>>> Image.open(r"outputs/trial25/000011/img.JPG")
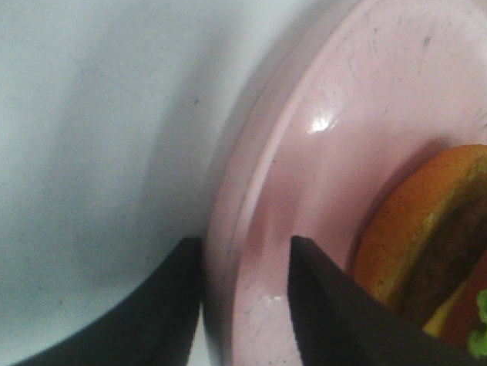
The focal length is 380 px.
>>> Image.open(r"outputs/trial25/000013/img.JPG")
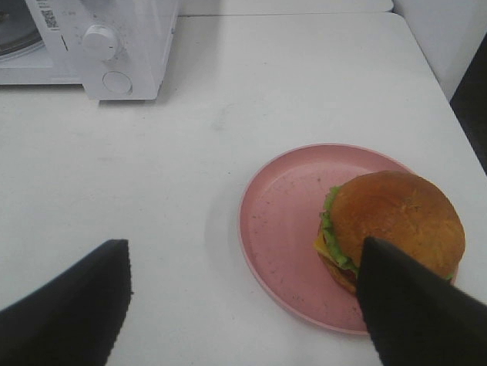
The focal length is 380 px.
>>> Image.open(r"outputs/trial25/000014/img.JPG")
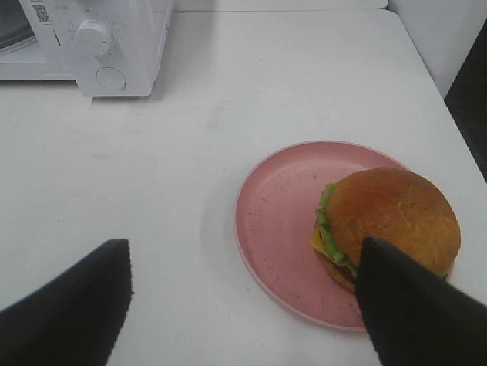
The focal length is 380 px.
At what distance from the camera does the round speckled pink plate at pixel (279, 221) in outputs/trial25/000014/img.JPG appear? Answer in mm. 400
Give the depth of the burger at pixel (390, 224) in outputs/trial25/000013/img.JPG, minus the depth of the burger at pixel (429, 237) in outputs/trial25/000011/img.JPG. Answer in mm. 163
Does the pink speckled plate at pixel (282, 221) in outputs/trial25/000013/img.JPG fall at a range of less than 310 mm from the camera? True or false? False.
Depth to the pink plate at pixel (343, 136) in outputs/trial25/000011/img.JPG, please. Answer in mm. 135
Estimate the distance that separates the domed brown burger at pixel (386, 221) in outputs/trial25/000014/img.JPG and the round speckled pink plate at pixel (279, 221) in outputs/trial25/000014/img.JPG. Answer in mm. 124
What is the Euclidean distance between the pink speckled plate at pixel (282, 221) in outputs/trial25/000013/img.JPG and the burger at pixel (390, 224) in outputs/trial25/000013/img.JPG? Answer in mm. 127
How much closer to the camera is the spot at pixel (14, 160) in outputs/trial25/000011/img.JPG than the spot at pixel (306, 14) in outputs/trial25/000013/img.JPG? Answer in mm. 583
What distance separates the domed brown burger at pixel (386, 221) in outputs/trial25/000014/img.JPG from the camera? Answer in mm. 301
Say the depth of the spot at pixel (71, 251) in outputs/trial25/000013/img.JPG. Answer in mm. 398
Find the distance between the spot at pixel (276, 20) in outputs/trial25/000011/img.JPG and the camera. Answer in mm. 120
